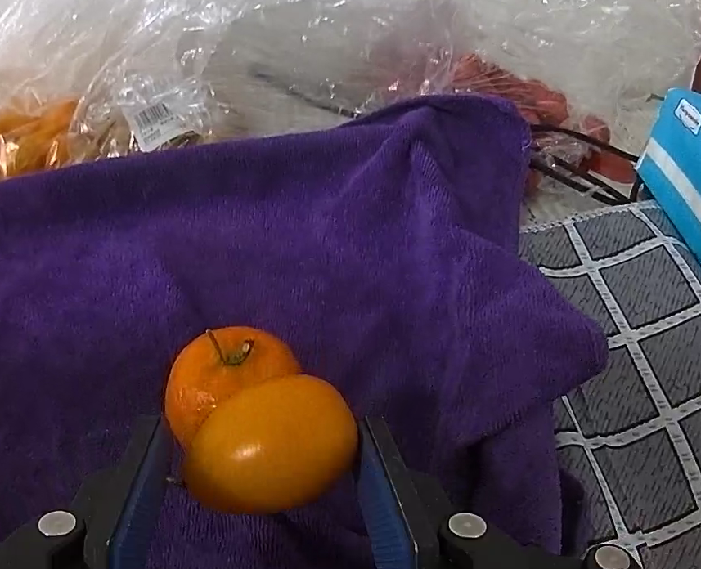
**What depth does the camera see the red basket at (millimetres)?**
This photo doesn't show any red basket.

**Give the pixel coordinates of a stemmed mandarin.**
(216,370)

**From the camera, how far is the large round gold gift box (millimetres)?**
I don't see any large round gold gift box in this image.

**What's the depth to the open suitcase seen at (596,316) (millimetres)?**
The camera can't see the open suitcase from here.

